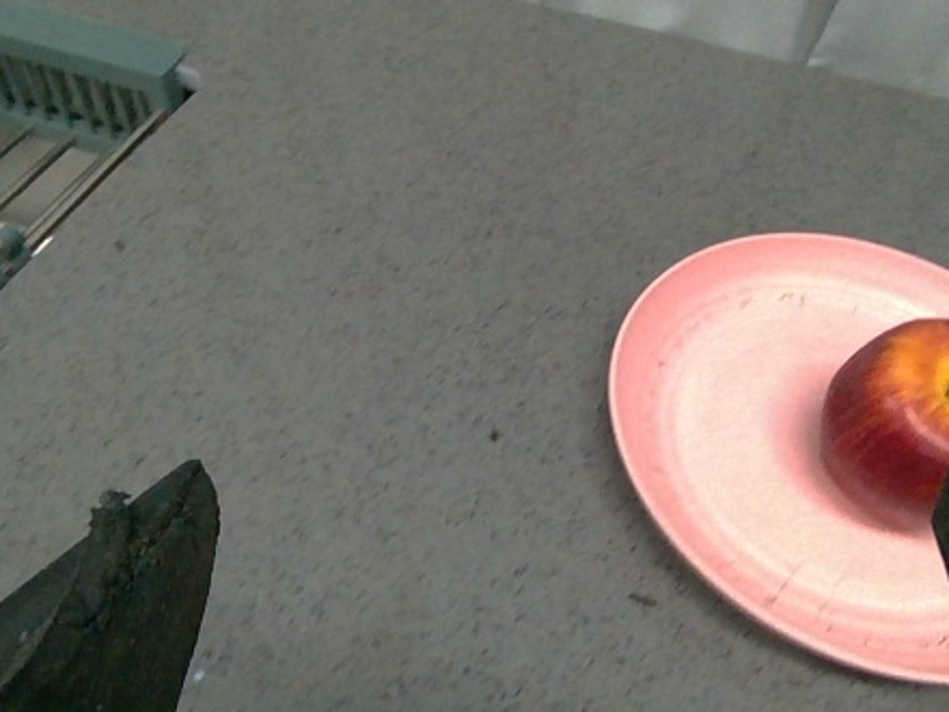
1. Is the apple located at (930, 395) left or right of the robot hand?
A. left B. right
B
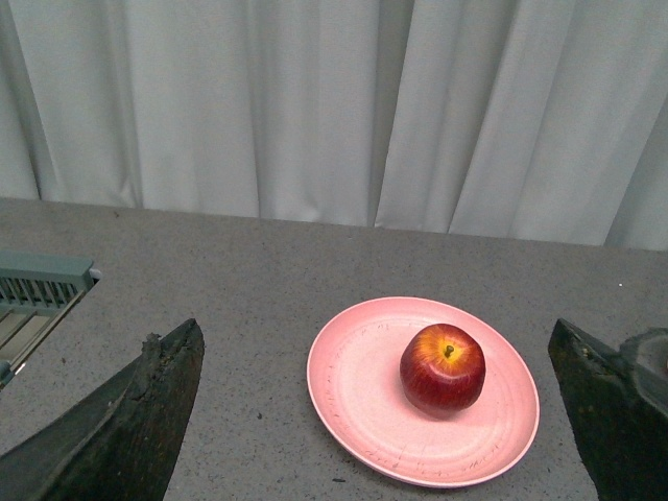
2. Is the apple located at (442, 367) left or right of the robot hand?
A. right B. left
A
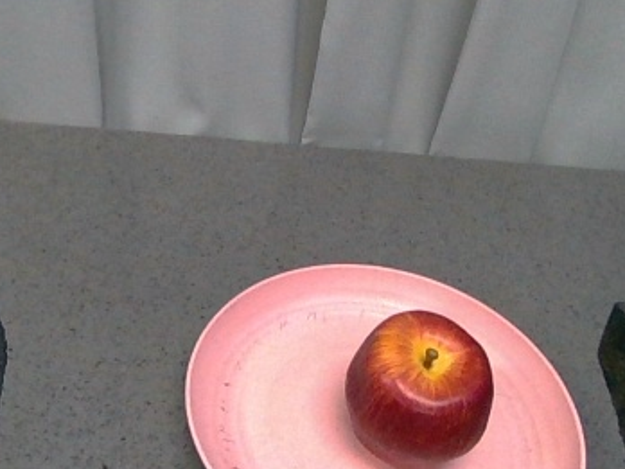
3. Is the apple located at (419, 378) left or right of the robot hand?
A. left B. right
B
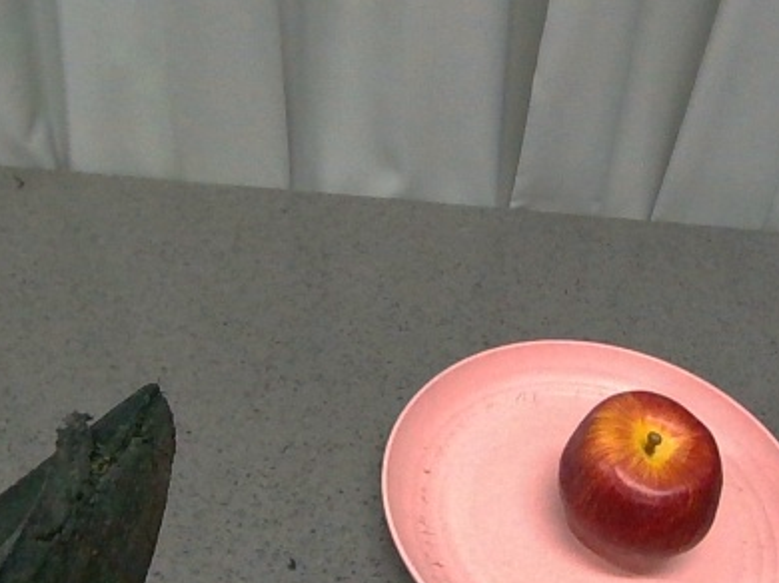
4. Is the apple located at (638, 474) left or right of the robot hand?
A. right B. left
A
